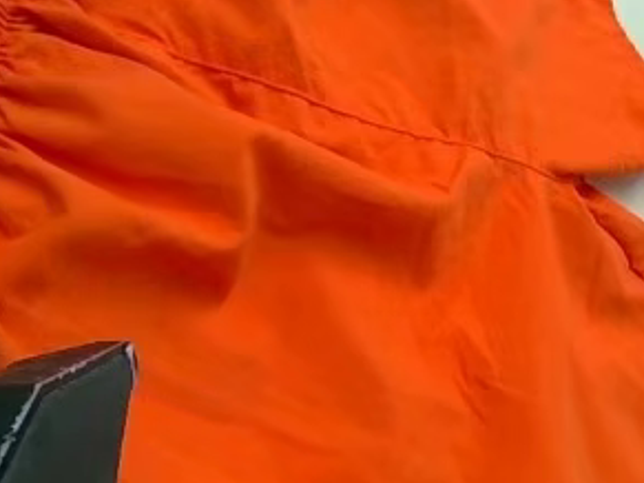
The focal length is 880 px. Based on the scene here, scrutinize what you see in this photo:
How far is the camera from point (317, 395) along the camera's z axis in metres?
0.240

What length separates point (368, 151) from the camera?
28.9 cm

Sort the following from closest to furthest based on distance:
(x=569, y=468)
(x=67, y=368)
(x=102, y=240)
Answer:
(x=67, y=368)
(x=102, y=240)
(x=569, y=468)

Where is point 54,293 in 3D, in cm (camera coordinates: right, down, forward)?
(-6.0, 1.2, 19.7)

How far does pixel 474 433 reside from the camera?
0.891 feet

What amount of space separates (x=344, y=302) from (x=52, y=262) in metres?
0.092

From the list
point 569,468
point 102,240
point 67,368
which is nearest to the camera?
point 67,368

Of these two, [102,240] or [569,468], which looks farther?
[569,468]

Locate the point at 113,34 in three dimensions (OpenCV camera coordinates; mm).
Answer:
(-56, -55, 241)

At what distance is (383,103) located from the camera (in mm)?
305

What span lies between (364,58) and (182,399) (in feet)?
0.487

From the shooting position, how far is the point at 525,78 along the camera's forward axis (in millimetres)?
370

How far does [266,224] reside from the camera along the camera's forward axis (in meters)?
0.249

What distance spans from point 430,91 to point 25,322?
0.184m

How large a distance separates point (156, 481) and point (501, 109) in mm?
215

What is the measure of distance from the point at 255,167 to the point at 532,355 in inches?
4.76

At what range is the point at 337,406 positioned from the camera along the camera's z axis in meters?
0.242

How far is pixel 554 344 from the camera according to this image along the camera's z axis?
0.305m

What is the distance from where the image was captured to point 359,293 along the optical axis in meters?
0.265

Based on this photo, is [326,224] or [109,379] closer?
[109,379]

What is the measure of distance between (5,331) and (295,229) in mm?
97

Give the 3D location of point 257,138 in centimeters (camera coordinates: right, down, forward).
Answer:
(-1.7, -2.7, 23.8)

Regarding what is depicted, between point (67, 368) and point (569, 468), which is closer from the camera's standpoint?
point (67, 368)
